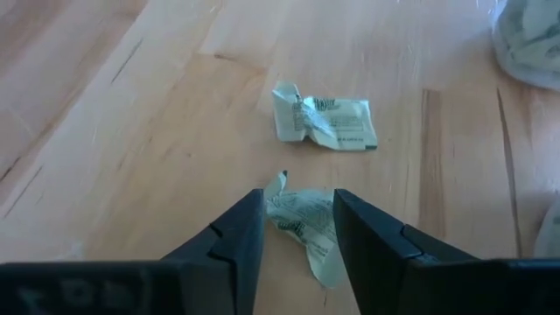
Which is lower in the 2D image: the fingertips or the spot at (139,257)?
The spot at (139,257).

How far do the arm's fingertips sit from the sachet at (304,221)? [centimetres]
1.2 cm.

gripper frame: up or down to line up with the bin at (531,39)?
Up.

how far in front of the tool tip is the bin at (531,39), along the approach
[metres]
0.067 m.

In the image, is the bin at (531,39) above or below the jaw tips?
Above.

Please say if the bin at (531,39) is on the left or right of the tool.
Right.

